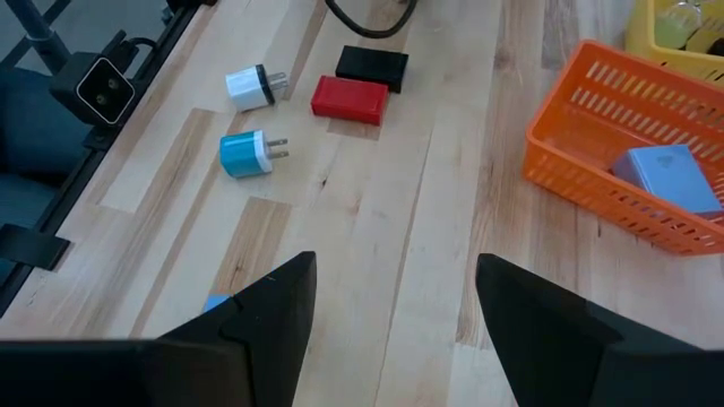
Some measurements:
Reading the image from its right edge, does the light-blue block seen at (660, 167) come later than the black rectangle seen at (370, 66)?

no

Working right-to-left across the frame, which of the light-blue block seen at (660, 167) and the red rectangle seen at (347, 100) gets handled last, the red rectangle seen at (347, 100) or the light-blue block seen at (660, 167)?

the red rectangle

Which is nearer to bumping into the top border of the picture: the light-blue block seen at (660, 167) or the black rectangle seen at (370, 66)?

the black rectangle

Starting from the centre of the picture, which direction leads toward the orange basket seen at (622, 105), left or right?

right

